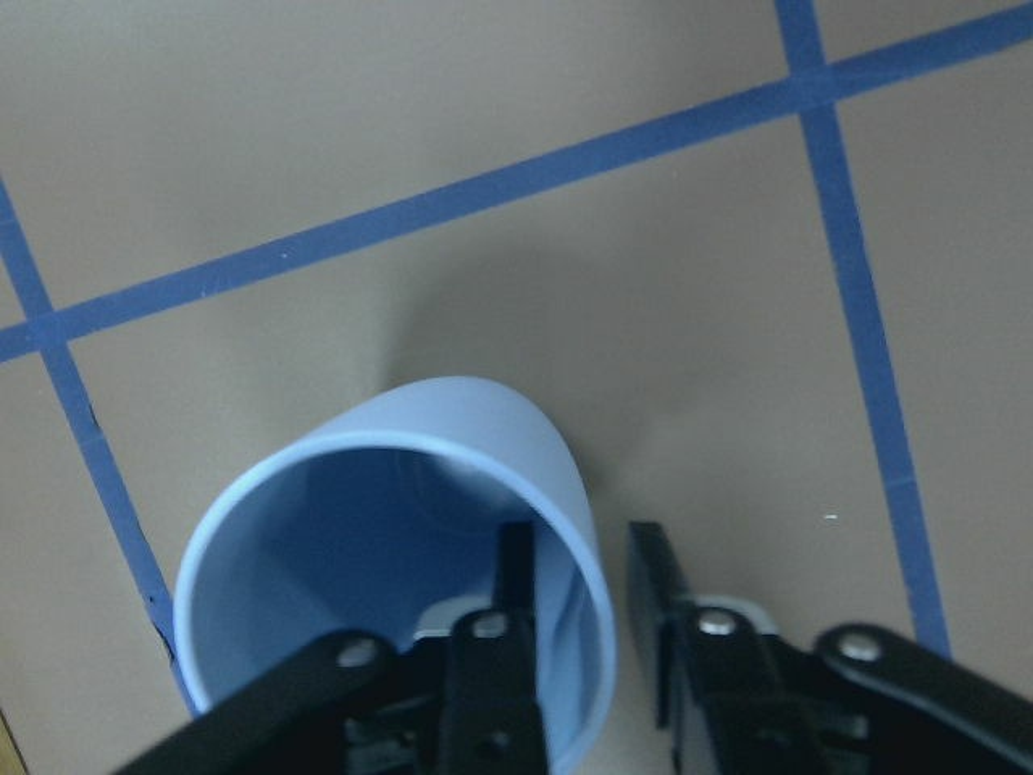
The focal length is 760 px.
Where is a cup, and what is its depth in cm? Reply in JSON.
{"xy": [363, 528], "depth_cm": 21.3}
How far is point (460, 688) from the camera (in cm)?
9.6
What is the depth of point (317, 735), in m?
0.098
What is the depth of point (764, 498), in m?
0.232
